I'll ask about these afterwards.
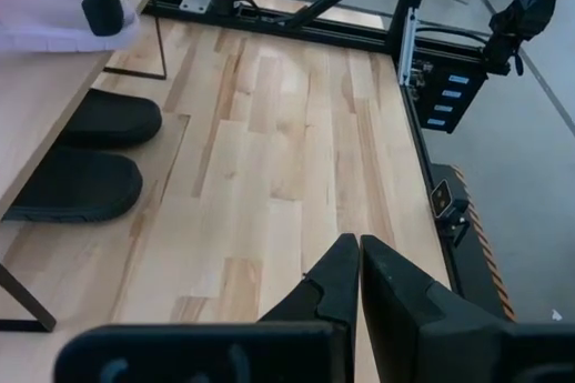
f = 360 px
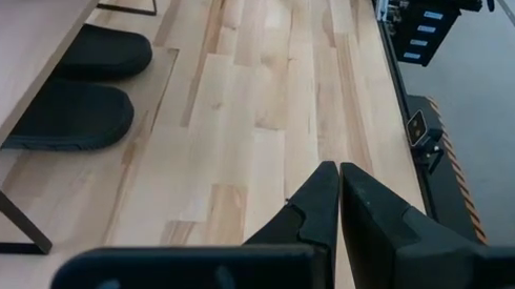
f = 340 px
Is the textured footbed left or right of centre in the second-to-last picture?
Left.
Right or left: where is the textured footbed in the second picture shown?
Left.
